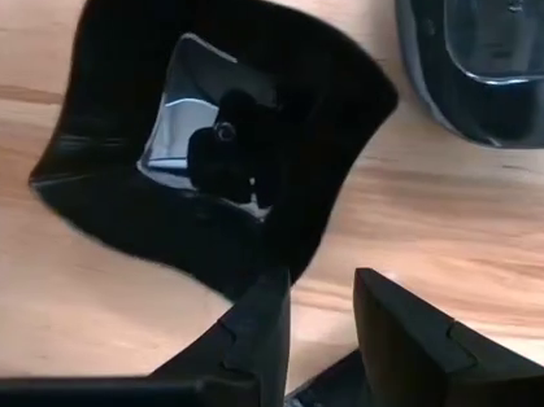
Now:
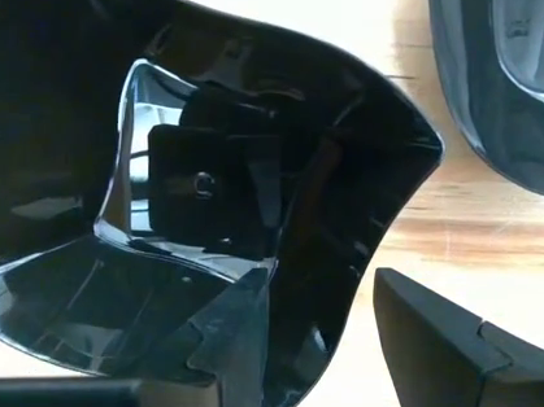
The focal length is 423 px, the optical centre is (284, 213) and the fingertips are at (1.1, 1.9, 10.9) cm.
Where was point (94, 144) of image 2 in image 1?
[148, 93]
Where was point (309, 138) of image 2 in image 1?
[307, 97]
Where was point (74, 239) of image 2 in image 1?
[122, 168]
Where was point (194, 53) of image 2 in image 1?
[226, 30]
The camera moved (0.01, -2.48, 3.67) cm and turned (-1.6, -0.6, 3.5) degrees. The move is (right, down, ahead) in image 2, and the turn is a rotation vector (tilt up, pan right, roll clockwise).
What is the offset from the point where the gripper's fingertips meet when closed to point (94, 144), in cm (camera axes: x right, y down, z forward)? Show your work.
Match in image 1: (148, 93)
Lens distortion: small
Corrected for the turn = (148, 93) rotated by (1.6, 0.6, -3.5) degrees = (144, 89)
Parallax in y = 89 − 144 = -55 px
Pixels from centre = 89 − 213 = -124 px
Depth = (focal length × move down − pixels from centre × move ahead) ÷ parallax = (423 × (-2.48) − (-124) × 3.67) ÷ (-55) = (-1049.04 − (-455.08)) ÷ (-55) = -593.96 ÷ (-55) = 10.8 cm
Right of the camera = (x − centre x) × depth ÷ focal length = (94 − 284) × 10.8 ÷ 423 = -4.9 cm
Down from the camera = (y − centre y) × depth ÷ focal length = (144 − 213) × 10.8 ÷ 423 = -1.8 cm
Offset = (right, down, depth) − fingertips = (-4.9, -1.8, 10.8) − (1.1, 1.9, 10.9) = (-6.0, -3.7, -0.1) cm
Is that point where the fingertips would close? no
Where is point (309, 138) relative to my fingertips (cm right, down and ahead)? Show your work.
Match in image 1: (307, 97)
Lens distortion: small
Corrected for the turn = (307, 97) rotated by (1.6, 0.6, -3.5) degrees = (304, 83)
Parallax in y = 83 − 138 = -55 px
Pixels from centre = 83 − 213 = -130 px
Depth = (focal length × move down − pixels from centre × move ahead) ÷ parallax = (423 × (-2.48) − (-130) × 3.67) ÷ (-55) = (-1049.04 − (-477.1)) ÷ (-55) = -571.94 ÷ (-55) = 10.4 cm
Right of the camera = (x − centre x) × depth ÷ focal length = (309 − 284) × 10.4 ÷ 423 = 0.6 cm
Down from the camera = (y − centre y) × depth ÷ focal length = (138 − 213) × 10.4 ÷ 423 = -1.8 cm
Offset = (right, down, depth) − fingertips = (0.6, -1.8, 10.4) − (1.1, 1.9, 10.9) = (-0.5, -3.7, -0.5) cm
Is that point where the fingertips would close? no
